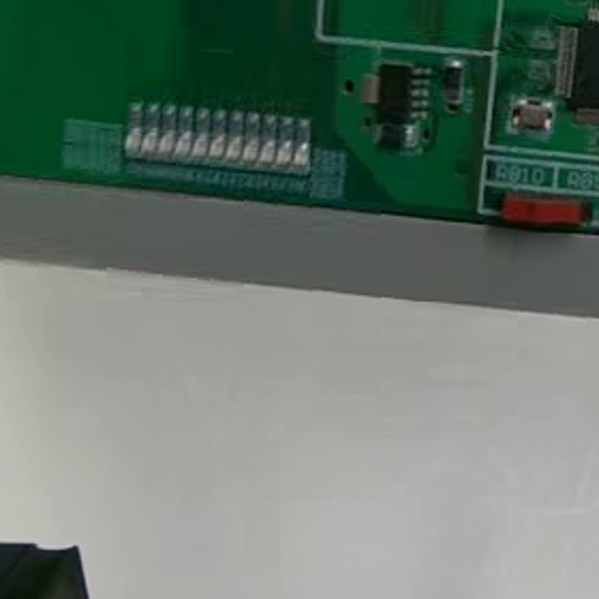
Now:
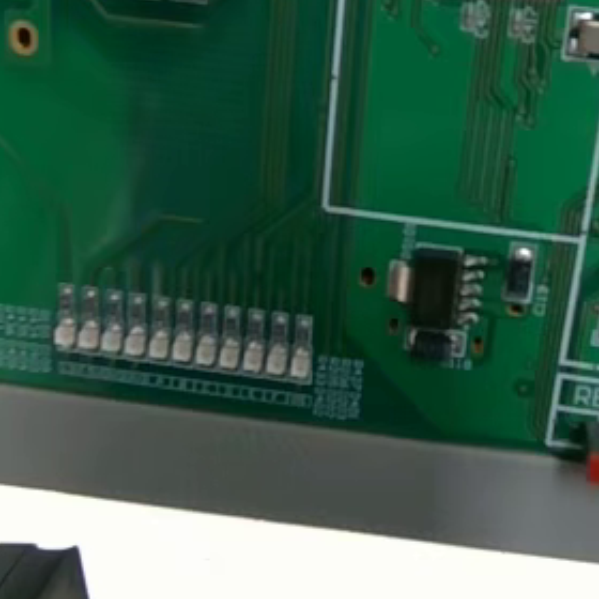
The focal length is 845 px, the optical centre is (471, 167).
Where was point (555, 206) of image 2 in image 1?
[475, 30]
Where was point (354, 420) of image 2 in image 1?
[339, 199]
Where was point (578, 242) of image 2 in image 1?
[492, 55]
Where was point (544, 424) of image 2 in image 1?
[476, 196]
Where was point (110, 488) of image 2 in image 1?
[160, 267]
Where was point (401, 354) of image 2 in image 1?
[372, 145]
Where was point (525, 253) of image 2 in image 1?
[456, 65]
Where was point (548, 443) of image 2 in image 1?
[480, 211]
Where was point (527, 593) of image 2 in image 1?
[504, 570]
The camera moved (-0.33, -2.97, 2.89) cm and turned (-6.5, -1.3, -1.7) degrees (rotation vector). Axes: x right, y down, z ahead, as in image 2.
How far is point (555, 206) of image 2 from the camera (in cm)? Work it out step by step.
Match in image 1: (475, 30)
Lens distortion: small
Without the rotation = (475, 30) rotated by (6.5, 1.3, 1.7) degrees = (500, -70)
Shift in y = -70 - 206 = -276 px
Pixels from centre = -70 - 167 = -237 px
Depth = (focal length · move down - pixels from centre · move ahead) / shift = (845 · (-2.97) - (-237) · 2.89) / (-276) = (-2509.65 - (-684.93)) / (-276) = -1824.72 / (-276) = 6.6 cm
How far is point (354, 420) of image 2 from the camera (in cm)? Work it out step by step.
Match in image 1: (339, 199)
Lens distortion: small
Without the rotation = (339, 199) rotated by (6.5, 1.3, 1.7) degrees = (359, 99)
Shift in y = 99 - 420 = -321 px
Pixels from centre = 99 - 167 = -68 px
Depth = (focal length · move down - pixels from centre · move ahead) / shift = (845 · (-2.97) - (-68) · 2.89) / (-321) = (-2509.65 - (-196.52)) / (-321) = -2313.13 / (-321) = 7.2 cm
